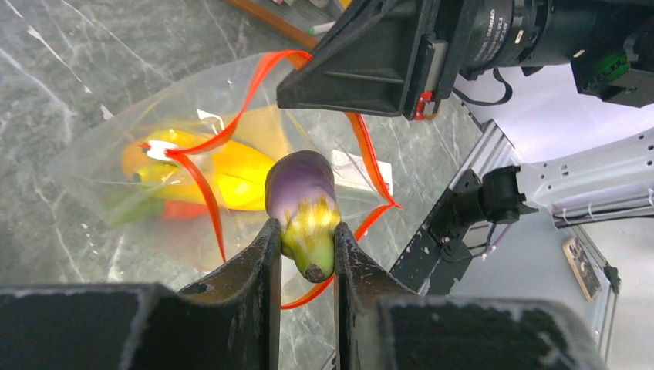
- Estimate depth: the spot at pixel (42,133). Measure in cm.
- Approx. 36 cm.
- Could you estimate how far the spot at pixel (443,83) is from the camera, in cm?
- Approx. 20 cm.
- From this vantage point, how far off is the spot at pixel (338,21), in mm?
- Approx. 204 mm.
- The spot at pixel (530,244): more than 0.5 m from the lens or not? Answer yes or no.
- Yes.
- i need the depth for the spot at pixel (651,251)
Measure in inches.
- Approx. 35 in.
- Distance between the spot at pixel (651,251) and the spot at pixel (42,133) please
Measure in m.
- Approx. 1.32 m.
